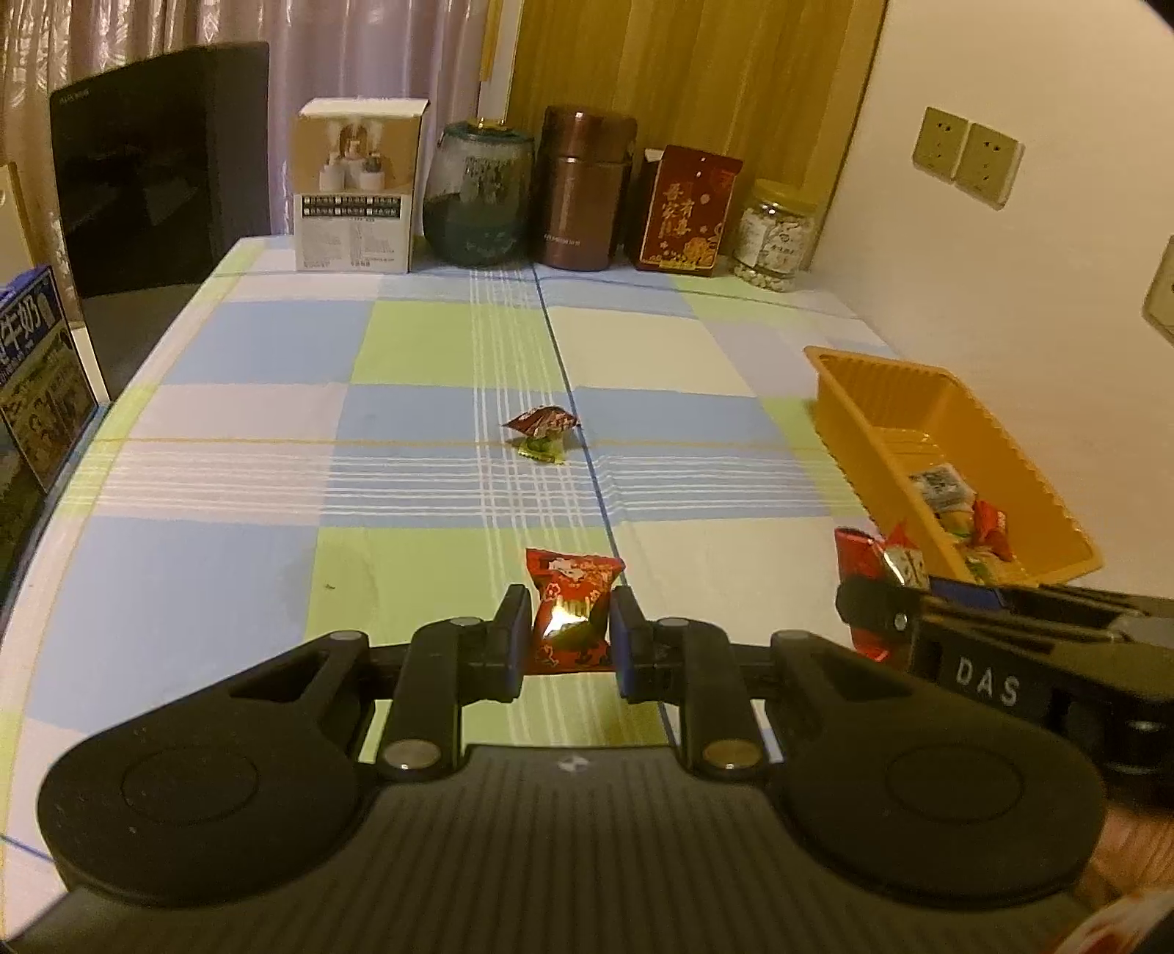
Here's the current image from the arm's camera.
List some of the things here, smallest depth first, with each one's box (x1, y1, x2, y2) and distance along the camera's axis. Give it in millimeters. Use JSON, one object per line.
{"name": "wall power socket", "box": [955, 123, 1024, 208], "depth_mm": 424}
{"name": "white cardboard box", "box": [291, 98, 429, 273], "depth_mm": 466}
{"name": "yellow plastic basket", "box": [806, 346, 1103, 585], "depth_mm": 478}
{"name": "wall power socket", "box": [912, 107, 970, 180], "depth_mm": 479}
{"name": "glass jar", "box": [423, 122, 533, 267], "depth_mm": 549}
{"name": "brown metal canister", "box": [531, 106, 637, 271], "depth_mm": 550}
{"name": "clear jar", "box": [732, 179, 817, 292], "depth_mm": 645}

